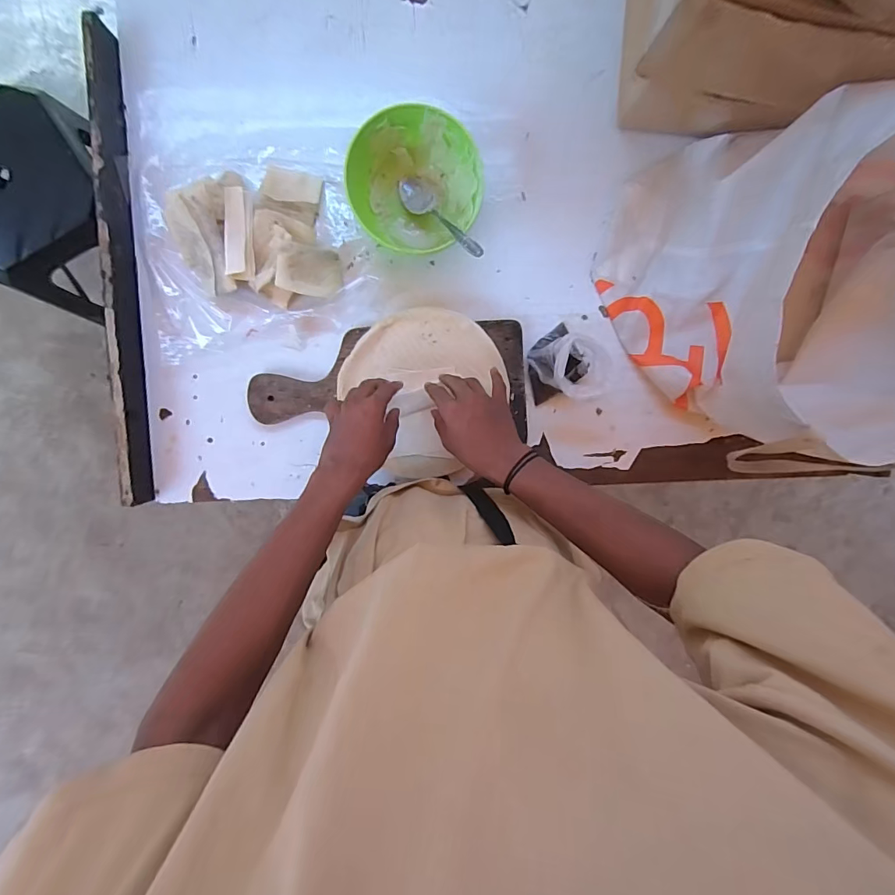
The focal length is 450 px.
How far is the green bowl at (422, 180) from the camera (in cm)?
52.9
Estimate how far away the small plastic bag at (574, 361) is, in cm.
56.4
